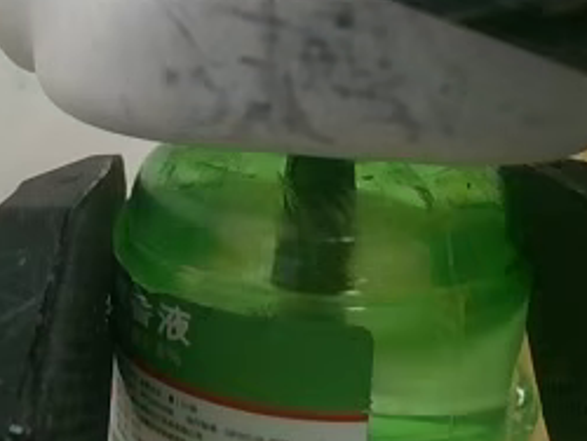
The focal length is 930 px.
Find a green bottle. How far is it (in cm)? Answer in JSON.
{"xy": [318, 313], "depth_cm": 7.3}
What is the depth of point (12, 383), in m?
0.06
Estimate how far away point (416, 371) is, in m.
0.07
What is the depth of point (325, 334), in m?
0.07
